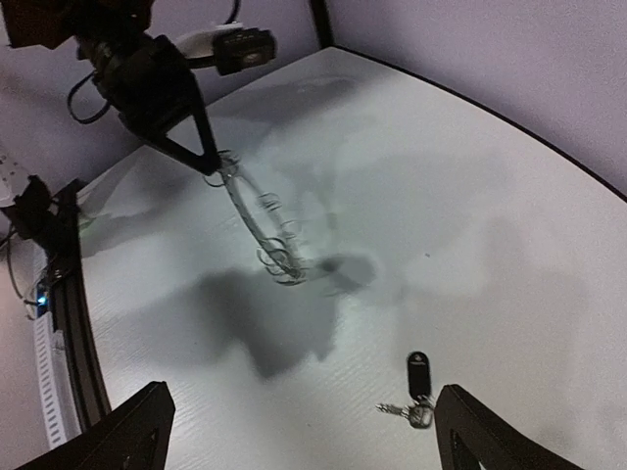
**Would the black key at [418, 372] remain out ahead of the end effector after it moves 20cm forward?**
No

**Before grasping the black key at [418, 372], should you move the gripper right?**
Yes

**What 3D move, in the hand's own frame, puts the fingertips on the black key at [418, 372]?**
Right by 10.4cm, then down by 14.8cm, then forward by 13.8cm

